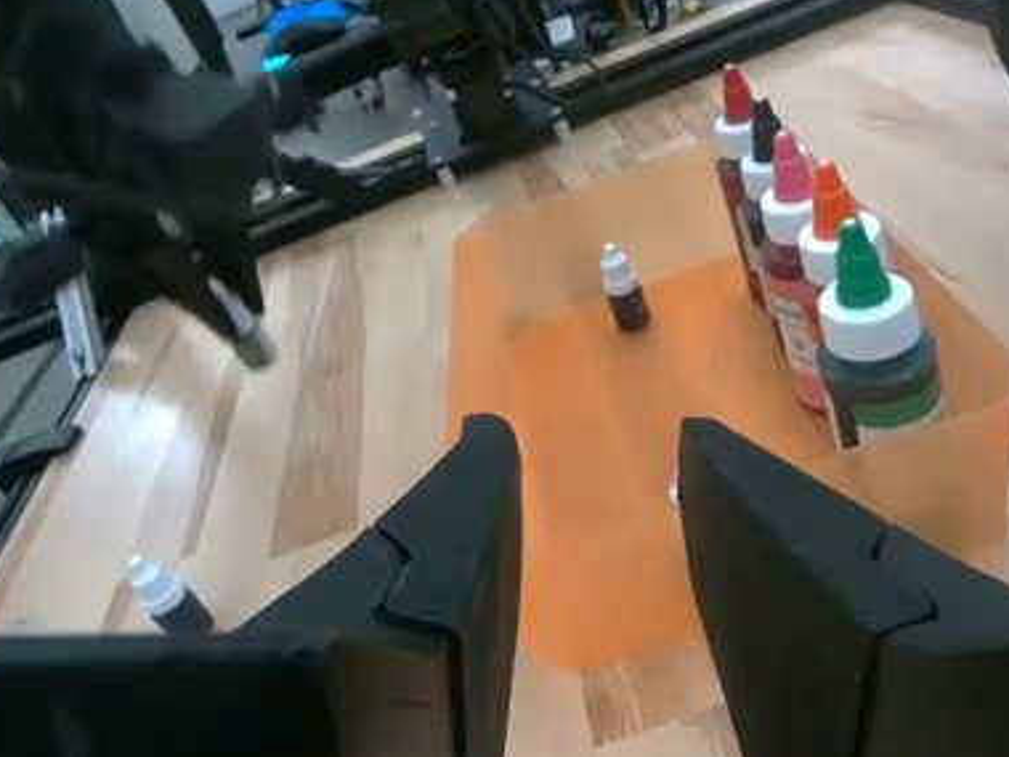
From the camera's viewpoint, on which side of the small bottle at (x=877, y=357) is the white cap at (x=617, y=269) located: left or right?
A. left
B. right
A
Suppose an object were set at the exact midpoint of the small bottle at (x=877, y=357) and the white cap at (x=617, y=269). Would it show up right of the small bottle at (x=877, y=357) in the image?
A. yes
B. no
B
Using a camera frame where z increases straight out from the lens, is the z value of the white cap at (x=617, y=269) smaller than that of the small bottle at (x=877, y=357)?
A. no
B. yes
A
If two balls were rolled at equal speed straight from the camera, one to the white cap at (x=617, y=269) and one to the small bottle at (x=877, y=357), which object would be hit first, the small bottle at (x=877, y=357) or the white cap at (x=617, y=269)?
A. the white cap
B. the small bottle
B
